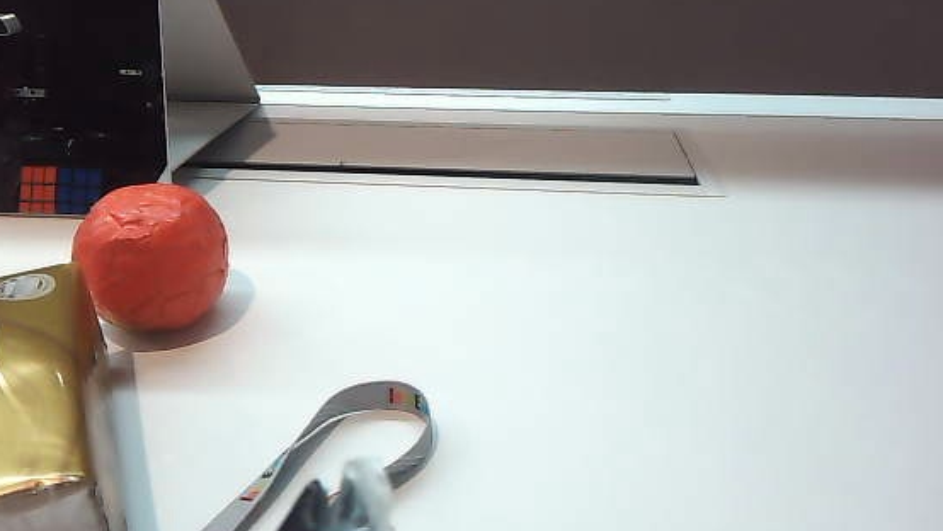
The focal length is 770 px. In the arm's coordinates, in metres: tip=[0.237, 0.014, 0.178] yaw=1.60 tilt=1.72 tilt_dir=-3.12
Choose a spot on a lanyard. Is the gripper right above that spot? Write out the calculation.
Lanyard: at (356, 399)
Going straight down, the gripper lands: below the image
Offset right in the image ≈ -0.019 m
Offset up in the image ≈ 0.205 m
Image right, in the arm's axes = (cos(yaw), sin(yaw)) = (cos(1.60), sin(1.60)) = (-0.029, 1.000)
Image up, in the arm's axes = (-sin(yaw), cos(yaw)) = (-1.000, -0.029)
Move = offset right · image right + offset up · image up = -0.019 · (-0.029, 1.000) + 0.205 · (-1.000, -0.029) = (-0.204, -0.025) m
New position = tip + move = (0.237, 0.014) + (-0.204, -0.025) = (0.033, -0.011) m
Distance to move = √((-0.204)² + (-0.025)²) = 0.206 m
Lined up (within 0.02 m)? 0.206 ≥ 0.02, so no
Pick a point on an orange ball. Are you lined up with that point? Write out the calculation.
Orange ball: at (150, 256)
Going straight down, the gripper lands: below the image
Offset right in the image ≈ -0.113 m
Offset up in the image ≈ 0.238 m
Image right, in the arm's axes = (cos(yaw), sin(yaw)) = (cos(1.60), sin(1.60)) = (-0.029, 1.000)
Image up, in the arm's axes = (-sin(yaw), cos(yaw)) = (-1.000, -0.029)
Move = offset right · image right + offset up · image up = -0.113 · (-0.029, 1.000) + 0.238 · (-1.000, -0.029) = (-0.235, -0.120) m
New position = tip + move = (0.237, 0.014) + (-0.235, -0.120) = (0.002, -0.106) m
Distance to move = √((-0.235)² + (-0.120)²) = 0.264 m
Lined up (within 0.02 m)? 0.264 ≥ 0.02, so no
